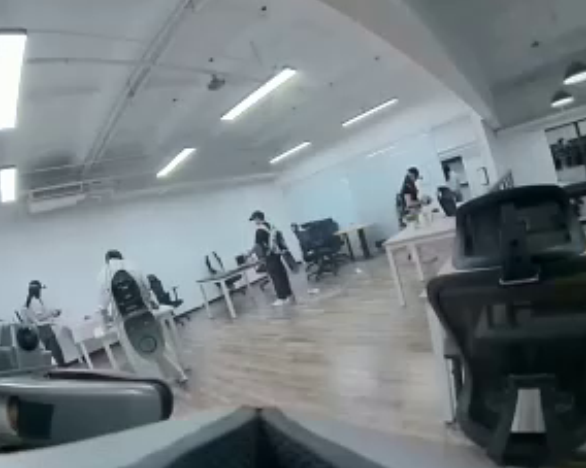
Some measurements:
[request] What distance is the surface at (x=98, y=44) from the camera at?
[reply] 247 cm.
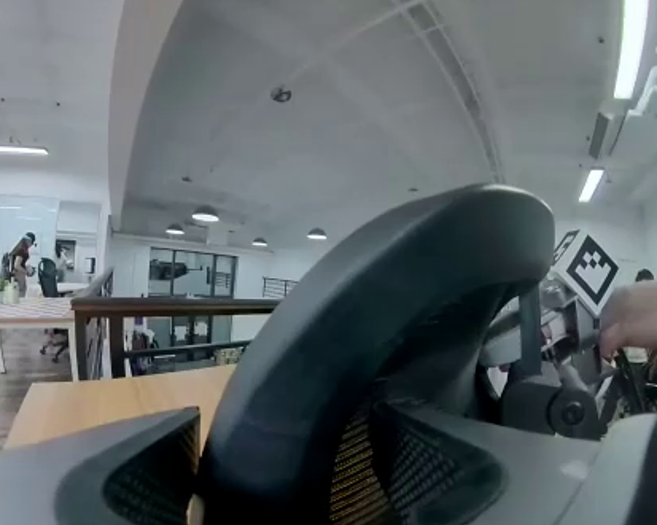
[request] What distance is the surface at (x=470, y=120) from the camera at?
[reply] 292 cm.
